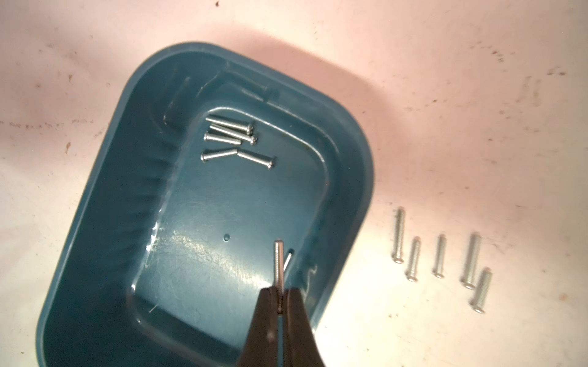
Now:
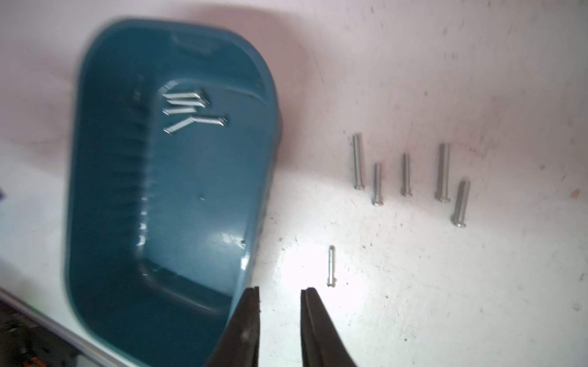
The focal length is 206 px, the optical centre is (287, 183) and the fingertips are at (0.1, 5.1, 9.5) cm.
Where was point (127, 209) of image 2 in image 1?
[132, 237]
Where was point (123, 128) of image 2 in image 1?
[152, 147]
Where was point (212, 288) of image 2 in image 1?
[220, 340]
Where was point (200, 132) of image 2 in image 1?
[240, 167]
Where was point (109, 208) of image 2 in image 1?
[113, 238]
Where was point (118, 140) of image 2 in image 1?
[145, 161]
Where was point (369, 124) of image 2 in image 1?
[414, 202]
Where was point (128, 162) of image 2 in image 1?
[148, 185]
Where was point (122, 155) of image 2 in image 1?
[143, 176]
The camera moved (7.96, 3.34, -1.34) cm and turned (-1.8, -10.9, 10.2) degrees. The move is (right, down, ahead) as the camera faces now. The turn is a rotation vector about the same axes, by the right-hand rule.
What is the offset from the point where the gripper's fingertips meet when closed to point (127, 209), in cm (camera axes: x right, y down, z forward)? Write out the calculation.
Match in image 1: (132, 237)
Lens distortion: small
Without the rotation = (132, 237) rotated by (1.8, 10.9, -10.2) degrees = (197, 245)
Shift in x = 197 − 127 = 70 px
Pixels from centre = 197 − 287 = -90 px
Depth = (focal length × move right − pixels from centre × move ahead) ÷ shift = (206 × 7.96 − (-90) × (-1.34)) ÷ 70 = (1639.76 − 120.6) ÷ 70 = 1519.16 ÷ 70 = 21.7 cm
Right of the camera ≈ -16.8 cm
Down from the camera ≈ 2.5 cm
From the fingertips = (right, down, depth) − fingertips = (-16.8, 2.5, 21.7) − (0.1, 5.1, 9.5) = (-16.9, -2.6, 12.2) cm
If I closed now, would that point be between the fingertips? no
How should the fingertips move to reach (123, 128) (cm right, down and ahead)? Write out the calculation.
Match in image 1: (152, 147)
Lens distortion: small
Without the rotation = (152, 147) rotated by (1.8, 10.9, -10.2) degrees = (198, 163)
Shift in x = 198 − 123 = 75 px
Pixels from centre = 198 − 287 = -89 px
Depth = (focal length × move right − pixels from centre × move ahead) ÷ shift = (206 × 7.96 − (-89) × (-1.34)) ÷ 75 = (1639.76 − 119.26) ÷ 75 = 1520.5 ÷ 75 = 20.3 cm
Right of the camera ≈ -16.1 cm
Down from the camera ≈ -5.0 cm
From the fingertips = (right, down, depth) − fingertips = (-16.1, -5.0, 20.3) − (0.1, 5.1, 9.5) = (-16.2, -10.1, 10.8) cm
If I closed now, would that point be between the fingertips? no
